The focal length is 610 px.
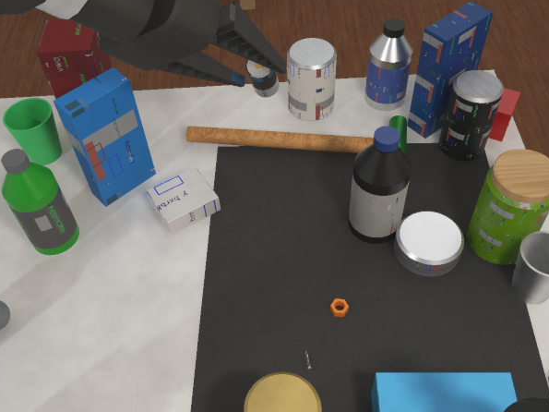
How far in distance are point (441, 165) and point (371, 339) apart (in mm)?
305

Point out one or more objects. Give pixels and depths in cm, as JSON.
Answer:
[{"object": "can", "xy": [428, 243], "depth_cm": 78.0}, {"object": "bottle", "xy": [379, 187], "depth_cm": 73.4}, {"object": "box", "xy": [107, 135], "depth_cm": 80.5}]

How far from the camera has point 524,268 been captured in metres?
0.715

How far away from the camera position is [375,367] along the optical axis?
0.716 m

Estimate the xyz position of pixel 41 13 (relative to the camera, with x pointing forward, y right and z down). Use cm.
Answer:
(256.6, -98.8, -81.4)

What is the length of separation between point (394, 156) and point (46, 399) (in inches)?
19.55

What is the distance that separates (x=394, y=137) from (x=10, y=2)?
1.472ft

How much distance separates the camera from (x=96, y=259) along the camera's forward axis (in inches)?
32.59

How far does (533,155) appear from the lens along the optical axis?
2.377 feet

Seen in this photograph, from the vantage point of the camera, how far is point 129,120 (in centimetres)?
81.9

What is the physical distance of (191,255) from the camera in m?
0.826

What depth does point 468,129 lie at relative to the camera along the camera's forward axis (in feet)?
2.806

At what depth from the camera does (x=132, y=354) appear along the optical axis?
739 millimetres

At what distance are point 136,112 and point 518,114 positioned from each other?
1.619 meters

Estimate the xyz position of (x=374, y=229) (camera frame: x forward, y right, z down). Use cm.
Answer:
(79.9, 12.9, 3.1)

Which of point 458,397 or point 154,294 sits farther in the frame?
point 154,294
